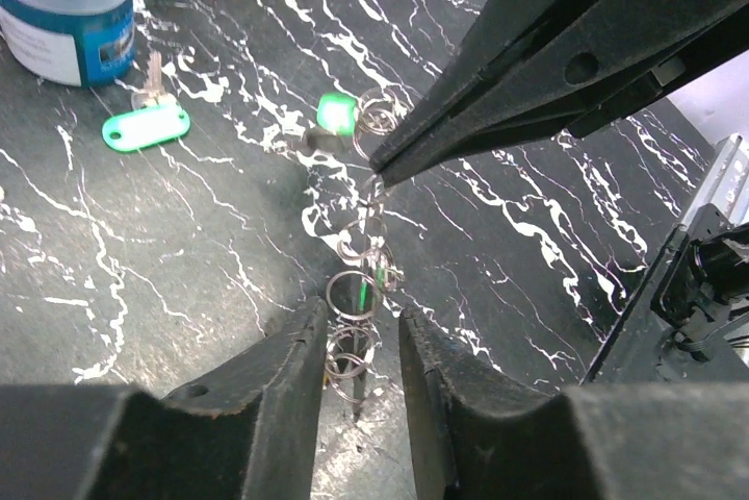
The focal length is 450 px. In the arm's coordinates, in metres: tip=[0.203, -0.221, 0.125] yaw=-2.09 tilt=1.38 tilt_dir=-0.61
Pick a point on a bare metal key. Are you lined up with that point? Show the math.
Bare metal key: at (148, 98)
Going straight down, the gripper lands at: (280, 376)
Gap right in the image ≈ -0.098 m
Gap up in the image ≈ 0.155 m
Image right, in the arm's axes = (cos(yaw), sin(yaw)) = (cos(-2.09), sin(-2.09)) = (-0.496, -0.868)
Image up, in the arm's axes = (-sin(yaw), cos(yaw)) = (0.868, -0.496)
Move = gap right × image right + gap up × image up = -0.098 × (-0.496, -0.868) + 0.155 × (0.868, -0.496) = (0.183, 0.008) m
Target = tip + move = (0.203, -0.221) + (0.183, 0.008) = (0.386, -0.213) m
Distance to move = √(0.183² + 0.008²) = 0.183 m
Lined up (within 0.02 m)? 0.183 ≥ 0.02, so no
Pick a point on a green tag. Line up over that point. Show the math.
Green tag: at (145, 127)
Going straight down, the gripper lands at: (280, 376)
Gap right in the image ≈ -0.095 m
Gap up in the image ≈ 0.131 m
Image right, in the arm's axes = (cos(yaw), sin(yaw)) = (cos(-2.09), sin(-2.09)) = (-0.496, -0.868)
Image up, in the arm's axes = (-sin(yaw), cos(yaw)) = (0.868, -0.496)
Move = gap right × image right + gap up × image up = -0.095 × (-0.496, -0.868) + 0.131 × (0.868, -0.496) = (0.161, 0.017) m
Target = tip + move = (0.203, -0.221) + (0.161, 0.017) = (0.364, -0.204) m
Distance to move = √(0.161² + 0.017²) = 0.162 m
Lined up already (within 0.02 m)? 0.162 ≥ 0.02, so no
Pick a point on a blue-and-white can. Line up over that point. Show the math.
Blue-and-white can: at (69, 36)
Going straight down, the gripper lands at: (280, 376)
Gap right in the image ≈ -0.135 m
Gap up in the image ≈ 0.149 m
Image right, in the arm's axes = (cos(yaw), sin(yaw)) = (cos(-2.09), sin(-2.09)) = (-0.496, -0.868)
Image up, in the arm's axes = (-sin(yaw), cos(yaw)) = (0.868, -0.496)
Move = gap right × image right + gap up × image up = -0.135 × (-0.496, -0.868) + 0.149 × (0.868, -0.496) = (0.196, 0.043) m
Target = tip + move = (0.203, -0.221) + (0.196, 0.043) = (0.399, -0.178) m
Distance to move = √(0.196² + 0.043²) = 0.201 m
Lined up already (within 0.02 m)? 0.201 ≥ 0.02, so no
